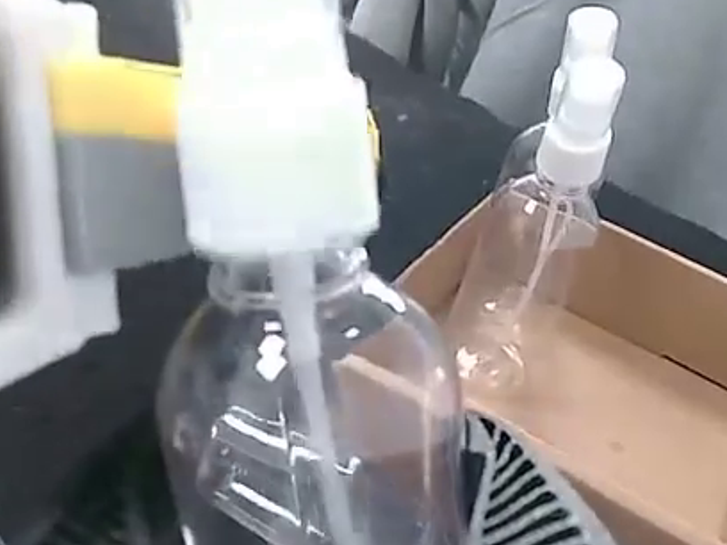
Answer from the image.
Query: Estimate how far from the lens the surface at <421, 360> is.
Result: 103 millimetres
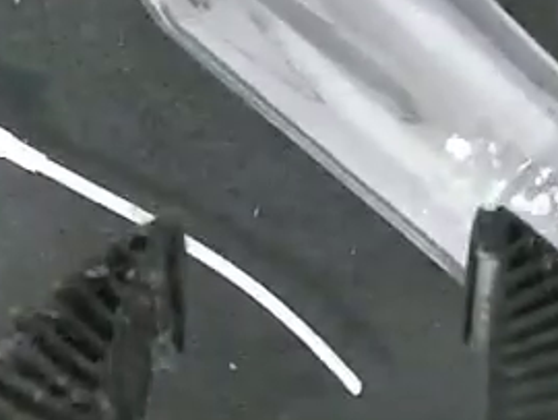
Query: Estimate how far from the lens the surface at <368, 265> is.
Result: 217 millimetres
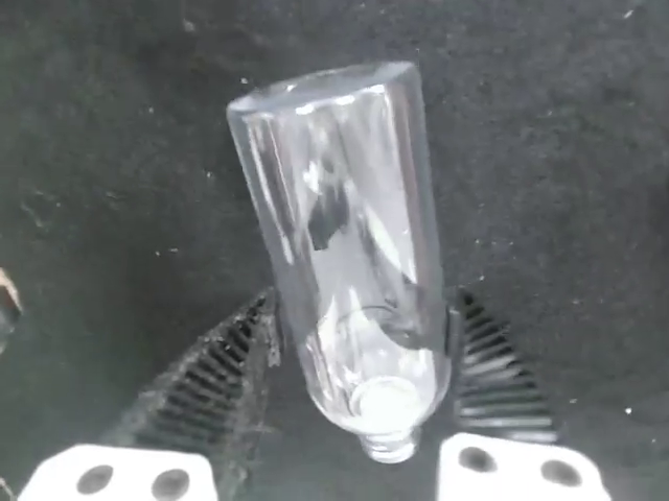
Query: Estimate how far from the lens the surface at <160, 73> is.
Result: 119 millimetres
